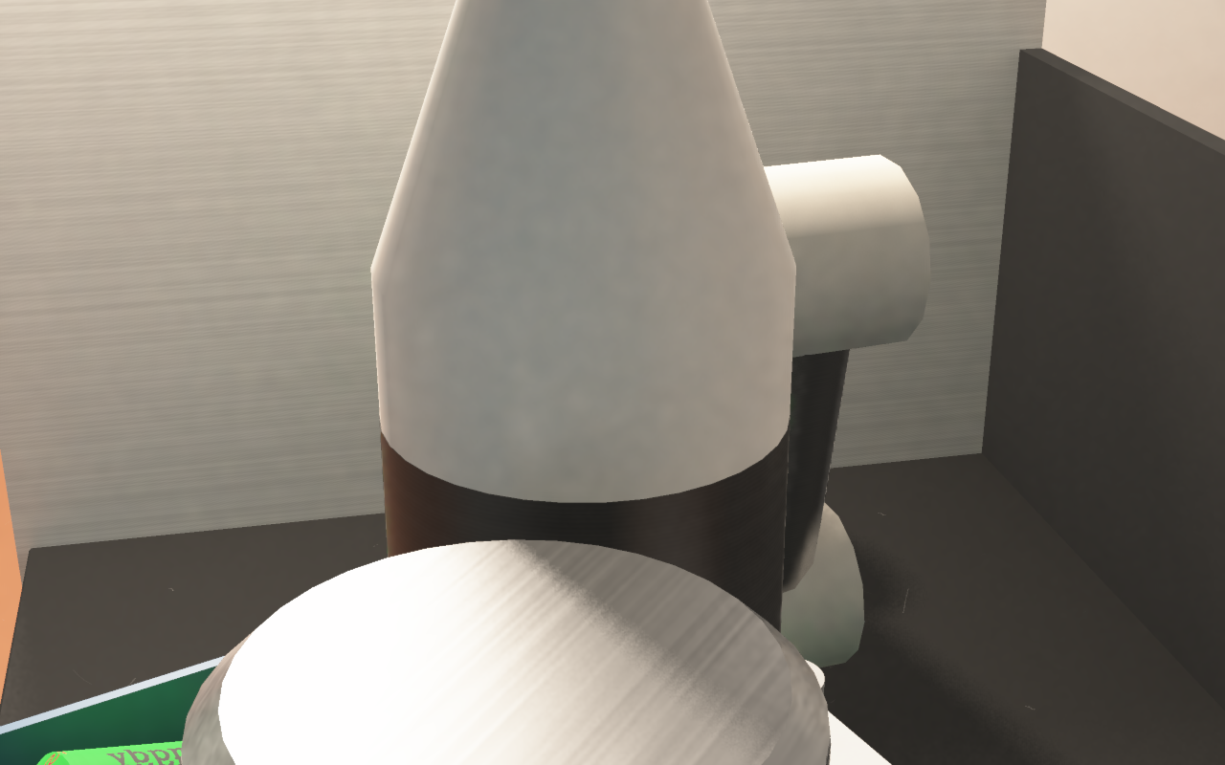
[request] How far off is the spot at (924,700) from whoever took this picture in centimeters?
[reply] 123.9 cm
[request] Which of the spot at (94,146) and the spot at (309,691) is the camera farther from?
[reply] the spot at (94,146)
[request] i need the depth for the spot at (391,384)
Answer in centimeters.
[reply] 23.7 cm
